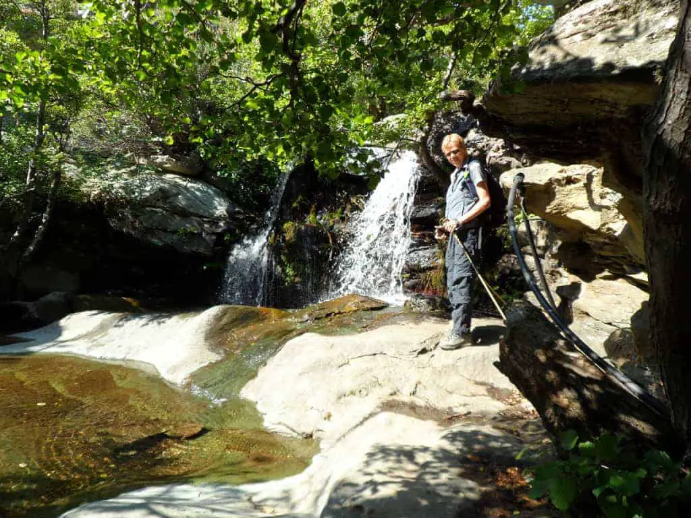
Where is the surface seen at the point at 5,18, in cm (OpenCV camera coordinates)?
(-825, -583, 1023)

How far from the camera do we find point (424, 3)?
2.45 meters

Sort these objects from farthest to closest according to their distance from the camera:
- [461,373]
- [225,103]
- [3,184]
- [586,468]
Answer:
1. [225,103]
2. [3,184]
3. [461,373]
4. [586,468]

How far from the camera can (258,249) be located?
1192 cm

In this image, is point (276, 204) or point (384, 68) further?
point (276, 204)

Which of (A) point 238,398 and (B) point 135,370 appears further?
(B) point 135,370

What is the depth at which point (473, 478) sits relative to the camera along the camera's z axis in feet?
8.00

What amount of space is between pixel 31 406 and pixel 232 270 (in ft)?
24.2

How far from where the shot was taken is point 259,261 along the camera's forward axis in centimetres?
1182

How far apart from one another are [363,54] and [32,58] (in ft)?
11.6

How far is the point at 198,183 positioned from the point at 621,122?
40.7 feet

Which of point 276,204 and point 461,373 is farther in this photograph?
point 276,204

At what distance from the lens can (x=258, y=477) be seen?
3.31m

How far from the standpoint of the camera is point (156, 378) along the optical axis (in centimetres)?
617

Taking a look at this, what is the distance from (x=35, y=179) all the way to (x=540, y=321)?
39.7 feet

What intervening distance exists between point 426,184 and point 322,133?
25.5 ft

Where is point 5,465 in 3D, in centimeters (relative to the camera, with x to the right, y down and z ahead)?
(-279, 170, 346)

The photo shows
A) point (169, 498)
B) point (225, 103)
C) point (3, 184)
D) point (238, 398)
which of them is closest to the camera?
point (169, 498)

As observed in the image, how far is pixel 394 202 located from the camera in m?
10.6

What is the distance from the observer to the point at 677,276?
1.40 metres

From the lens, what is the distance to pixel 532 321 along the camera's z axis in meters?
2.85

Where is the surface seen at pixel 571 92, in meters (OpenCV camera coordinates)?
(1.44, -1.06, 2.69)

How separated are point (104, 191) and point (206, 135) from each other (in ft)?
32.6
